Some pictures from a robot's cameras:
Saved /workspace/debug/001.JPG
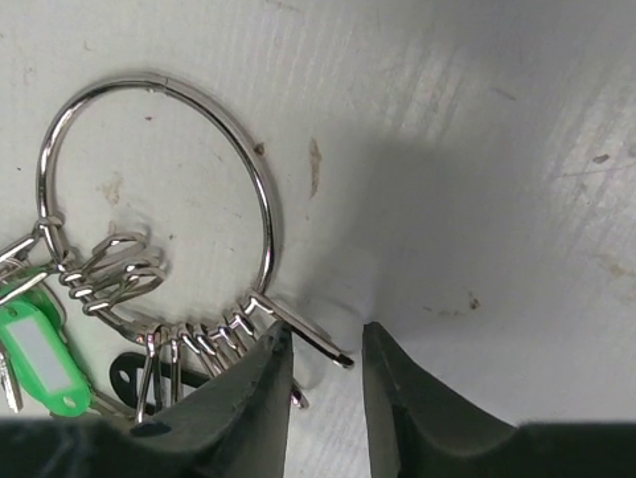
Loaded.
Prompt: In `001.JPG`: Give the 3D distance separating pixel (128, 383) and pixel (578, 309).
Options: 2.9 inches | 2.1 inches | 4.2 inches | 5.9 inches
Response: 5.9 inches

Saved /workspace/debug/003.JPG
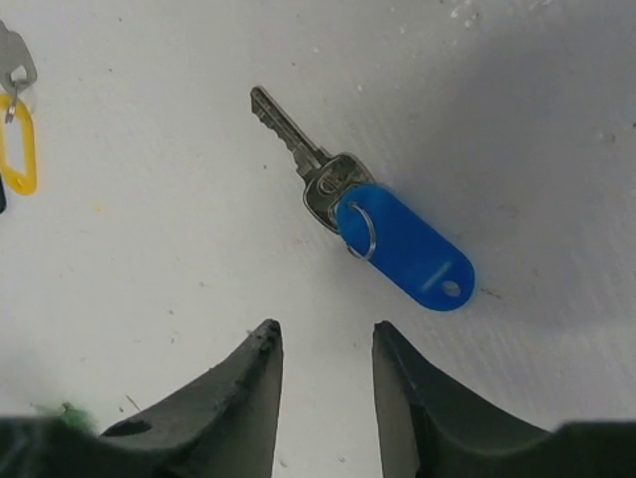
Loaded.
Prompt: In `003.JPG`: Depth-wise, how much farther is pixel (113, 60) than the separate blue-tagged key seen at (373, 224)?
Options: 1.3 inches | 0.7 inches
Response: 1.3 inches

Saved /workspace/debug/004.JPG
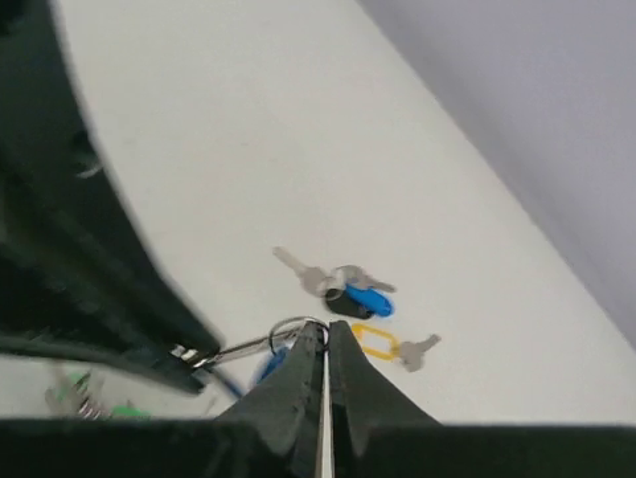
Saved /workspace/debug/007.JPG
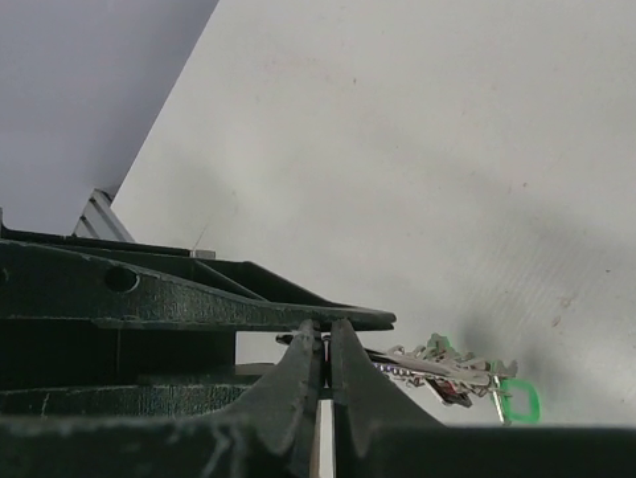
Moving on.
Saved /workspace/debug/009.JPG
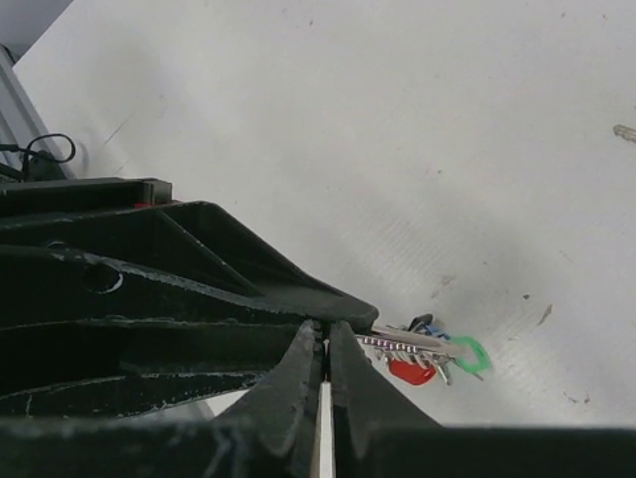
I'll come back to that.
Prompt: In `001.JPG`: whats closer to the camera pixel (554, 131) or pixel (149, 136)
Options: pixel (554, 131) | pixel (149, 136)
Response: pixel (554, 131)

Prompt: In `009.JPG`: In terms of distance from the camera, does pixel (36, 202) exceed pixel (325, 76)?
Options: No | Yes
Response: No

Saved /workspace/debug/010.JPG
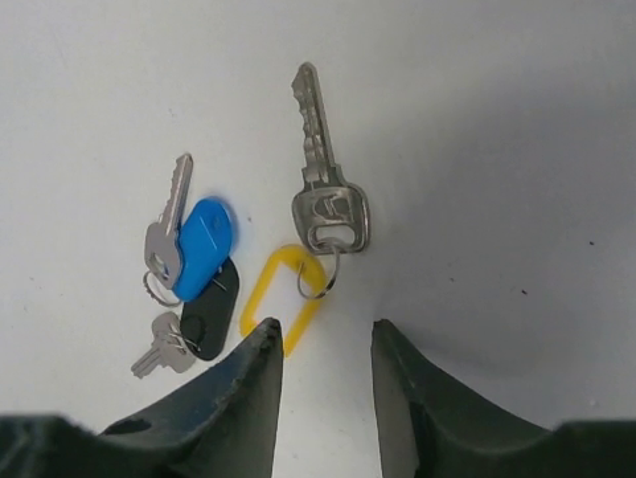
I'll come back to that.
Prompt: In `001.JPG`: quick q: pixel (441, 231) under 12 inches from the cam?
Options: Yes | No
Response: Yes

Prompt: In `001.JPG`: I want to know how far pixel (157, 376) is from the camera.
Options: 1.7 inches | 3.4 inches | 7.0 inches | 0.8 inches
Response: 7.0 inches

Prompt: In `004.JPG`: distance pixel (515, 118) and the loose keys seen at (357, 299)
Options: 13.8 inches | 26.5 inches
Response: 13.8 inches

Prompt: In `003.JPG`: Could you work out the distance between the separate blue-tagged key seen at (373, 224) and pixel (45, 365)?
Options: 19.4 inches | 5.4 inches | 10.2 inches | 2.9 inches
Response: 10.2 inches

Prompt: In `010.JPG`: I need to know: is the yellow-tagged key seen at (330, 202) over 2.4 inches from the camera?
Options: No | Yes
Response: Yes

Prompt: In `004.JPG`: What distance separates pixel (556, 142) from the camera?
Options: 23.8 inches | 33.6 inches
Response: 23.8 inches

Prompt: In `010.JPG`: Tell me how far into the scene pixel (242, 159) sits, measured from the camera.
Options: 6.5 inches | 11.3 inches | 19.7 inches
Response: 6.5 inches

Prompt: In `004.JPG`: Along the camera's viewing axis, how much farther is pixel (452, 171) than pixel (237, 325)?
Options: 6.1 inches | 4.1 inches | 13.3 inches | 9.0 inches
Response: 9.0 inches

